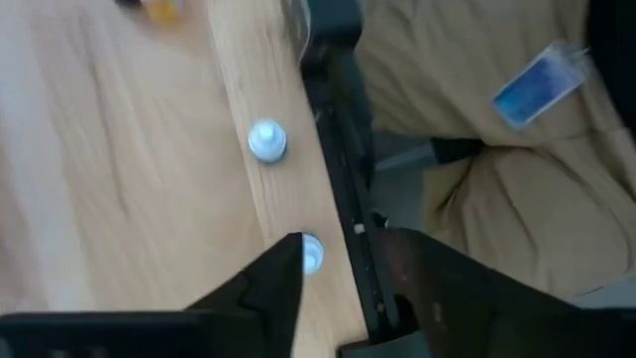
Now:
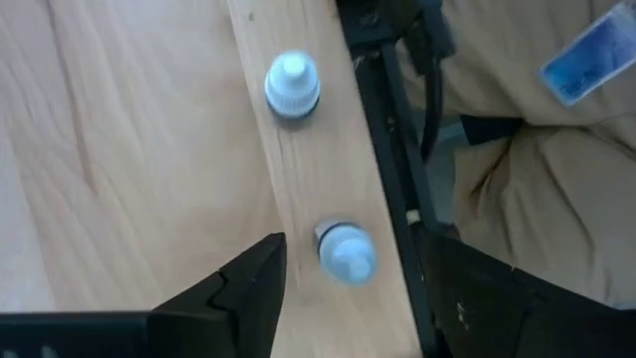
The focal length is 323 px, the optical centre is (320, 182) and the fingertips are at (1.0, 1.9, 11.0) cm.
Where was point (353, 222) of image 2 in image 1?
[313, 234]
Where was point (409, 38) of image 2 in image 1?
[350, 102]
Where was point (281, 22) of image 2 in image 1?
[262, 90]
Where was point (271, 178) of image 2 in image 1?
[255, 203]
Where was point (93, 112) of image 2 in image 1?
[125, 153]
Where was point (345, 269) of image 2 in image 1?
[309, 268]
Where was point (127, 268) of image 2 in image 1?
[150, 269]
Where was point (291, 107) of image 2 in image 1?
[266, 155]
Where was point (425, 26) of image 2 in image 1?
[356, 99]
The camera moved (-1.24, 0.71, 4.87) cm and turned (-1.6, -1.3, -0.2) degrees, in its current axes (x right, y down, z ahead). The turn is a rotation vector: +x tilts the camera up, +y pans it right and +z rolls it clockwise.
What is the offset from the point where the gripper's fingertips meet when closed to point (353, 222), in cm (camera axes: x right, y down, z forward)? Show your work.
Same point in image 1: (313, 234)
Lens distortion: small
With the camera's turn undone = (313, 234) rotated by (1.6, 1.3, 0.2) degrees = (320, 225)
Disparity in x = 320 - 353 = -33 px
Pixels from centre = 320 - 320 = 0 px
Depth = (focal length * move right - pixels from centre * move ahead) / disparity = (323 * (-1.24) - 0 * 4.87) / (-33) = (-400.52 - 0) / (-33) = -400.52 / (-33) = 12.1 cm
Right of the camera = (x - centre x) * depth / focal length = (353 - 320) * 12.1 / 323 = 1.2 cm
Down from the camera = (y - centre y) * depth / focal length = (222 - 182) * 12.1 / 323 = 1.5 cm
From the fingertips = (right, down, depth) - fingertips = (1.2, 1.5, 12.1) - (1.0, 1.9, 11.0) = (0.2, -0.4, 1.1) cm
Between the fingers? maybe
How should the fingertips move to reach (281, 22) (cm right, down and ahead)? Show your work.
Same point in image 1: (262, 90)
Lens distortion: small
With the camera's turn undone = (262, 90) rotated by (1.6, 1.3, 0.2) degrees = (269, 80)
Disparity in y = 80 - 22 = 58 px
Pixels from centre = 80 - 182 = -102 px
Depth = (focal length * move down - pixels from centre * move ahead) / disparity = (323 * 0.71 - (-102) * 4.87) / 58 = (229.33 - (-496.74)) / 58 = 726.07 / 58 = 12.5 cm
Right of the camera = (x - centre x) * depth / focal length = (281 - 320) * 12.5 / 323 = -1.5 cm
Down from the camera = (y - centre y) * depth / focal length = (22 - 182) * 12.5 / 323 = -6.2 cm
From the fingertips = (right, down, depth) - fingertips = (-1.5, -6.2, 12.5) - (1.0, 1.9, 11.0) = (-2.5, -8.1, 1.5) cm
Between the fingers? no
